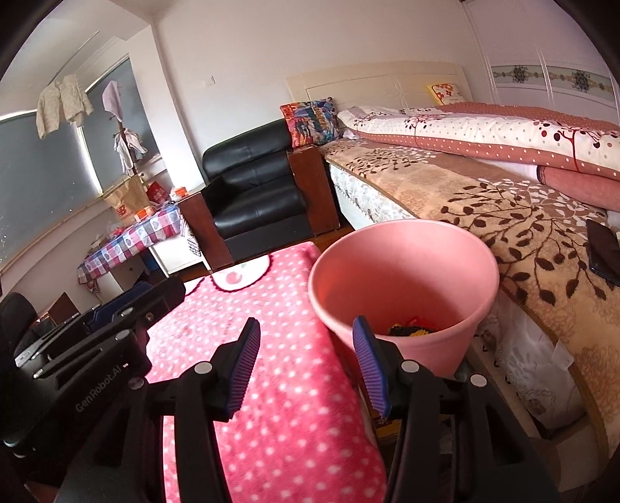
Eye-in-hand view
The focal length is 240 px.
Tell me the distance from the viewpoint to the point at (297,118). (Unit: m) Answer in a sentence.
The camera sees the point at (297,118) at a depth of 1.491 m.

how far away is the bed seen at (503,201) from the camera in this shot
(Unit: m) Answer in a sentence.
From the lens, the bed seen at (503,201) is about 0.305 m away.

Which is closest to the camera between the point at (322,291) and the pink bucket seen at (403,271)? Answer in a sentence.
Of the point at (322,291) and the pink bucket seen at (403,271), nearest the camera position is the point at (322,291).

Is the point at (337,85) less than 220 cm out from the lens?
Yes

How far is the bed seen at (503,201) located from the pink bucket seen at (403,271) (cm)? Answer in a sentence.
As the crow flies, the bed seen at (503,201) to the pink bucket seen at (403,271) is 23.3 cm.

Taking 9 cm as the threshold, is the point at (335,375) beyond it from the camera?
Yes

